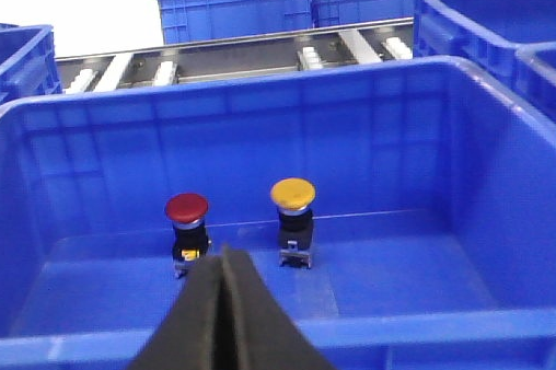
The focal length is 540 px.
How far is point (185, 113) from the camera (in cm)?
51.2
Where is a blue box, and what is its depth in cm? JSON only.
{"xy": [359, 6], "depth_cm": 182.1}
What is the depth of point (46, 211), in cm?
55.5
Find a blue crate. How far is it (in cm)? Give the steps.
Location: (274, 8)
Edges: (161, 21), (310, 4)
Size in pixels = sqrt((310 - 161)^2 + (21 - 4)^2) = 150 px
Actual size ≈ 42.2 cm
Depth = focal length * actual size / size in pixels = 540 * 42.2 / 150 = 151.9 cm
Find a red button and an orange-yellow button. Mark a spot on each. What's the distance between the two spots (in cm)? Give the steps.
Red button: at (186, 208), depth ≈ 47.7 cm
Orange-yellow button: at (293, 194), depth ≈ 47.2 cm
Gap in the image plane ≈ 9.5 cm
Depth gap = 47.7 - 47.2 = 0.5 cm
Distance = sqrt(gap in the image plane^2 + depth gap^2) = sqrt(9.5^2 + 0.5^2) = 9.5 cm
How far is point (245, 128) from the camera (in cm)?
51.7
